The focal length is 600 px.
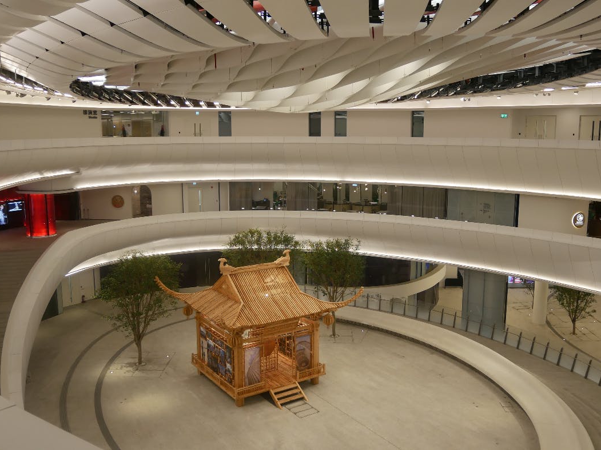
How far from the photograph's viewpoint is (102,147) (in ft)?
93.7

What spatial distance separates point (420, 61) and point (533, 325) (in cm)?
1754

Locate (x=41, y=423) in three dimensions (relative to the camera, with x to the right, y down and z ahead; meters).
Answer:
(-1.01, 0.77, 2.35)

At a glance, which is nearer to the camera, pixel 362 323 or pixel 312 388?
pixel 312 388

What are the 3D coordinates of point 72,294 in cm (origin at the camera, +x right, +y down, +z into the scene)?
(-1136, 349, 3009)

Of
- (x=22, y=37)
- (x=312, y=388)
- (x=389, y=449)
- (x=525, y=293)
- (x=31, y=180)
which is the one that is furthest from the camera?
(x=525, y=293)

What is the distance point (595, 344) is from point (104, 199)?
88.5 feet

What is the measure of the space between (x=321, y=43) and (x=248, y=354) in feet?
33.2

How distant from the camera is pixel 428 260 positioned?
91.8ft

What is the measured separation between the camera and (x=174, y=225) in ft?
98.4

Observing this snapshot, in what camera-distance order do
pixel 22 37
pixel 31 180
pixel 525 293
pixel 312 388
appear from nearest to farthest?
pixel 22 37 < pixel 312 388 < pixel 31 180 < pixel 525 293

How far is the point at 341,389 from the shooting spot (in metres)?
20.7

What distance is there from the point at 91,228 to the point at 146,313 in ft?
19.6

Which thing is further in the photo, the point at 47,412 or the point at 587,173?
the point at 587,173

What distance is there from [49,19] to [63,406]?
1376 centimetres

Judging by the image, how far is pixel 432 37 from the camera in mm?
14217

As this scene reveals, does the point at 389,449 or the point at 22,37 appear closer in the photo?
the point at 22,37

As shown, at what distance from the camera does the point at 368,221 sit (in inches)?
1146

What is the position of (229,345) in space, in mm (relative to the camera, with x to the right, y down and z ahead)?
(-2362, 4003, 19891)

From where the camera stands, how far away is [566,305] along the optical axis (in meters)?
28.0

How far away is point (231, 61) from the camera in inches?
639

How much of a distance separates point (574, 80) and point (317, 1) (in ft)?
40.2

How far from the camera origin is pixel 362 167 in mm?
30415
